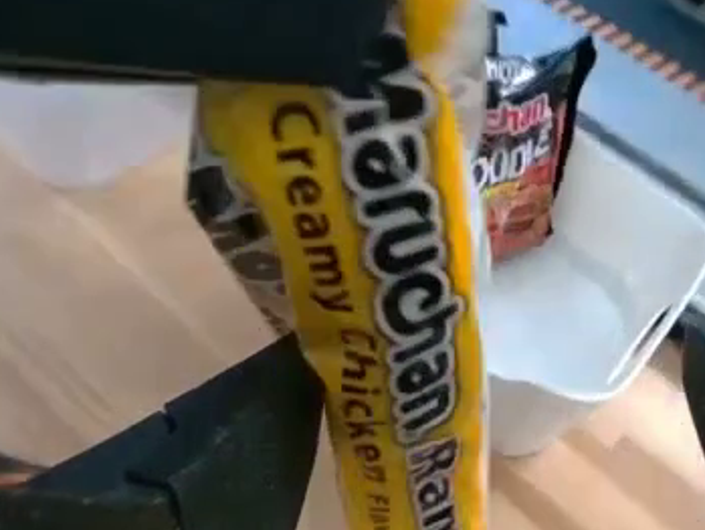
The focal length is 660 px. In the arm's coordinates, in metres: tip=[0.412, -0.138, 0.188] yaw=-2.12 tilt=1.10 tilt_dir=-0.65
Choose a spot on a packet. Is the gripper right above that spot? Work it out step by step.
Packet: at (332, 191)
Where the gripper would land: below the image
Offset right in the image ≈ -0.032 m
Offset up in the image ≈ -0.003 m
Image right, in the arm's axes = (cos(yaw), sin(yaw)) = (cos(-2.12), sin(-2.12)) = (-0.522, -0.853)
Image up, in the arm's axes = (-sin(yaw), cos(yaw)) = (0.853, -0.522)
Move = offset right · image right + offset up · image up = -0.032 · (-0.522, -0.853) + (-0.003) · (0.853, -0.522) = (0.014, 0.029) m
Goal = tip + move = (0.412, -0.138) + (0.014, 0.029) = (0.426, -0.109) m
Length of the move = √(0.014² + 0.029²) = 0.032 m
Lined up (within 0.02 m)? 0.032 ≥ 0.02, so no
